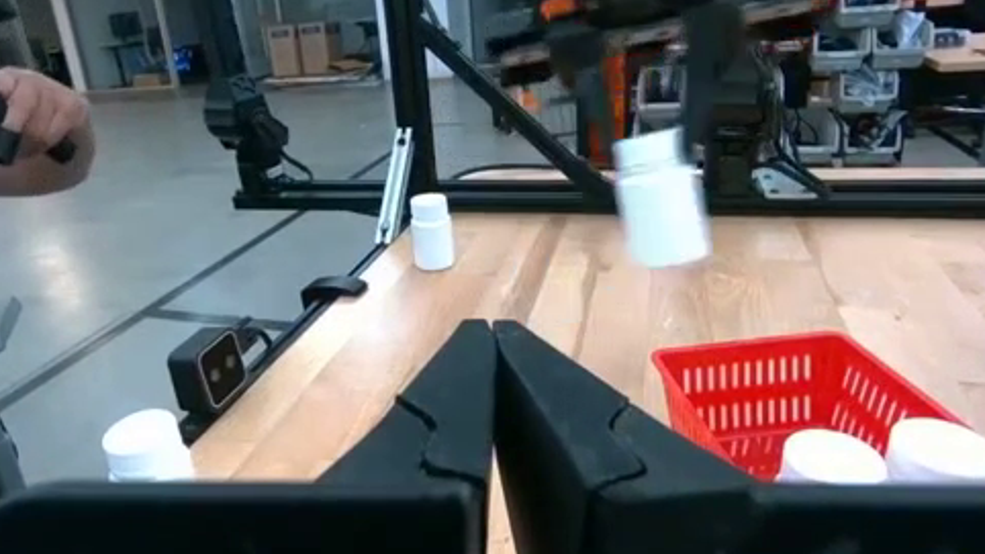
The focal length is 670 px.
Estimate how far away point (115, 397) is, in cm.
206.5
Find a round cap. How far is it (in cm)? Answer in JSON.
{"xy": [830, 456], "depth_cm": 26.7}
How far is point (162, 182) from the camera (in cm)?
442.3
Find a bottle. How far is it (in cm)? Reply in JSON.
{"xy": [657, 180], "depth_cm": 33.7}
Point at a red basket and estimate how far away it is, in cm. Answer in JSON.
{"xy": [761, 389], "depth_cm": 38.1}
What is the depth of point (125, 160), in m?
5.05
